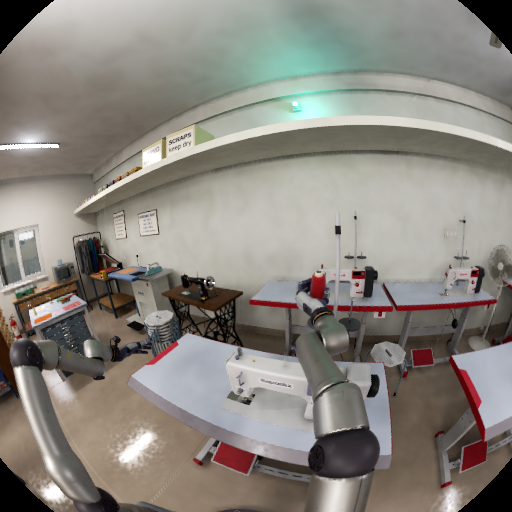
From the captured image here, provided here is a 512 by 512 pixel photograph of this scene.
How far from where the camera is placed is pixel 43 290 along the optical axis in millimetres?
2019

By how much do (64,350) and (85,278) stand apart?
4.589m

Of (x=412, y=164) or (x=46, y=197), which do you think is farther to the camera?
(x=46, y=197)

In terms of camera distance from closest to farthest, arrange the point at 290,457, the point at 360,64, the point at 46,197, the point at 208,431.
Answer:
the point at 290,457, the point at 208,431, the point at 360,64, the point at 46,197

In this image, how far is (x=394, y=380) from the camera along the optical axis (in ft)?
4.071

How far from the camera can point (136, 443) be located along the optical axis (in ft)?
2.608

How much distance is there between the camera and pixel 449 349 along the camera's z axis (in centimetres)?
127.3

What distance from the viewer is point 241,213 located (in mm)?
2149

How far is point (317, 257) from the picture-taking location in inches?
76.35

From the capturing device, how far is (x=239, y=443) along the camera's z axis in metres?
0.470

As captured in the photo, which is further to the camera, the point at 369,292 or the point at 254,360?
the point at 369,292

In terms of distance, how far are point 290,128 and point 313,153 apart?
634 millimetres

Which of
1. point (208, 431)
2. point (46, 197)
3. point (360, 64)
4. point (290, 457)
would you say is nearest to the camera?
point (290, 457)

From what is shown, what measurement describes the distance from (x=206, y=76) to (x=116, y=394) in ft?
10.982

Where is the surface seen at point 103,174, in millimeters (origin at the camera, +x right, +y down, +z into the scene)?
(-3291, -1759, 3084)

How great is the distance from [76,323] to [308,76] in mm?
3811

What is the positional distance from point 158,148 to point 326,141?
1.731 meters

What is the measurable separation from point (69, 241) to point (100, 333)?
2.337 meters

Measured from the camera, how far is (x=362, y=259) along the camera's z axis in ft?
5.783

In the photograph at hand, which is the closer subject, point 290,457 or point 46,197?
point 290,457

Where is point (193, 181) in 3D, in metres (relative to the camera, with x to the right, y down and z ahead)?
(-0.797, -0.950, 2.297)

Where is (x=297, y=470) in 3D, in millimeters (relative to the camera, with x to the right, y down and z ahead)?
(262, 1356, 682)

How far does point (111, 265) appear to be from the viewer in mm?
3619
